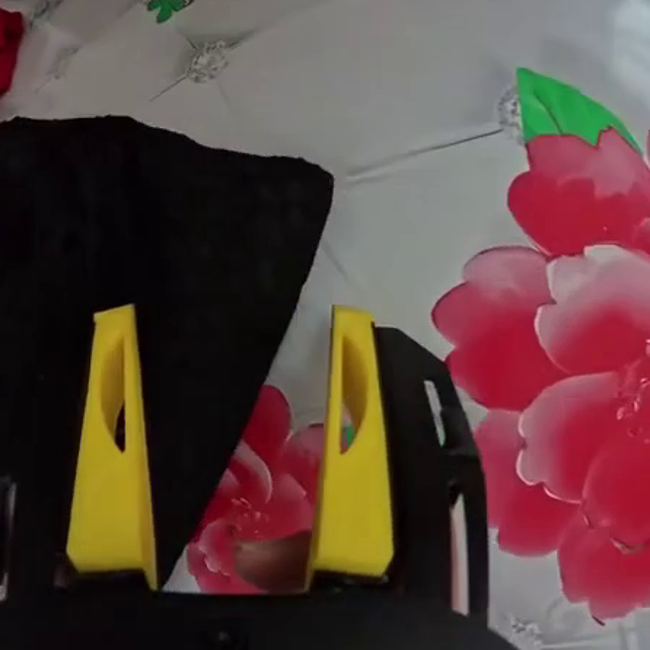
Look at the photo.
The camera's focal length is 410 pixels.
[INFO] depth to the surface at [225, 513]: 196 mm
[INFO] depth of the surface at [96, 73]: 254 mm
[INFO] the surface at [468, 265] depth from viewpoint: 165 mm
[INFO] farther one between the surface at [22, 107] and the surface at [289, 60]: the surface at [22, 107]
